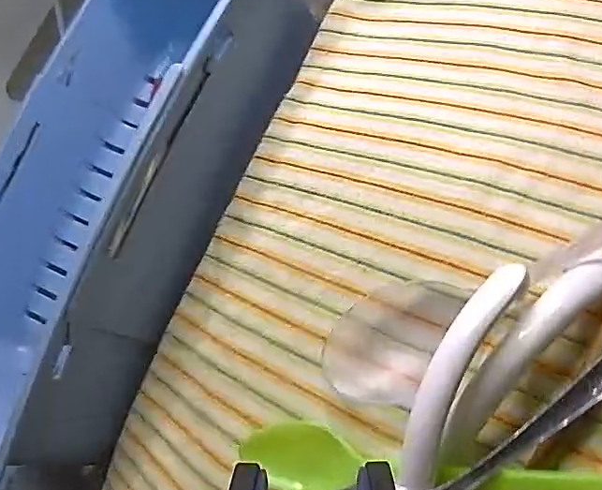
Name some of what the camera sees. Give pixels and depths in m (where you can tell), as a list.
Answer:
- clear plastic spoon (401, 335)
- green plastic spoon (588, 484): 0.116 m
- metal spoon (550, 419): 0.133 m

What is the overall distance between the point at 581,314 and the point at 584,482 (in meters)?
0.05

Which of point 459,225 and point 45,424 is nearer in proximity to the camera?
point 459,225

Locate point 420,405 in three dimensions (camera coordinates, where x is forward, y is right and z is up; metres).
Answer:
(0.134, 0.029, -0.038)

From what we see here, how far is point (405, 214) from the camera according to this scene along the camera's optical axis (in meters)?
0.19

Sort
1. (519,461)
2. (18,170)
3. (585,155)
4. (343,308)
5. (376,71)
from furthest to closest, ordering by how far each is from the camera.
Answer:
(18,170) → (376,71) → (343,308) → (585,155) → (519,461)

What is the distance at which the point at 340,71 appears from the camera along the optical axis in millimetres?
236

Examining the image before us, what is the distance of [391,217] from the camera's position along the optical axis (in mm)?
195

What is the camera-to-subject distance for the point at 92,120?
361 millimetres

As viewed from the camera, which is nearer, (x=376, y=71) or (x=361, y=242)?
(x=361, y=242)

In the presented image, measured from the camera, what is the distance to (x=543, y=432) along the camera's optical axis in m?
0.13

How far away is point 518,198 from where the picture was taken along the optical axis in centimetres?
17.0

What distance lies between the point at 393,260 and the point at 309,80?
3.85 inches

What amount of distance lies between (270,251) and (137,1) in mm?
227

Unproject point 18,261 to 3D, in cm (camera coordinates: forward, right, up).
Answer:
(34.6, -18.5, -0.6)

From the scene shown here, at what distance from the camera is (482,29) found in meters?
0.20

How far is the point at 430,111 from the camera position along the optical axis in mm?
202
